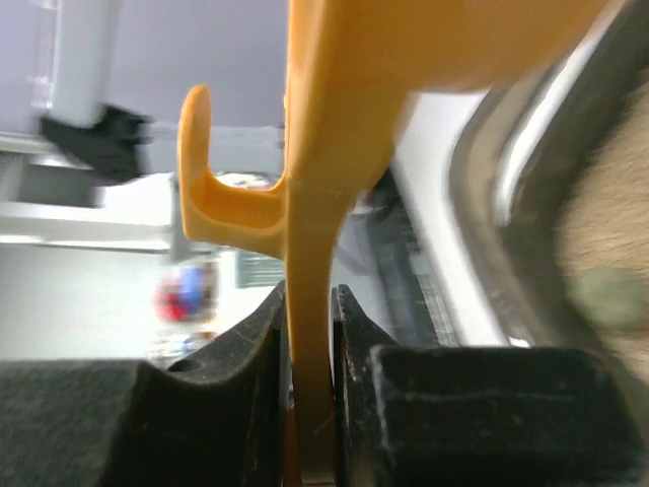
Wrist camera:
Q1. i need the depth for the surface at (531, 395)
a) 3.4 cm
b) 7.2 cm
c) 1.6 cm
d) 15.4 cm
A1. a)

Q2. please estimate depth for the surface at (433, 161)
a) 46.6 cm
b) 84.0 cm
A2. a)

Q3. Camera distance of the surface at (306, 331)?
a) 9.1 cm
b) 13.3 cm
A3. a)

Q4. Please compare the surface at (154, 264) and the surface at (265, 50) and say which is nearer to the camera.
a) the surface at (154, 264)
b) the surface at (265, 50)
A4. b)

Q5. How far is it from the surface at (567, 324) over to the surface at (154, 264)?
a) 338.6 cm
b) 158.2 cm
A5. a)

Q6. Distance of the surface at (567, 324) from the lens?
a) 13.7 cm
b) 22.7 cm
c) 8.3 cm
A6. b)

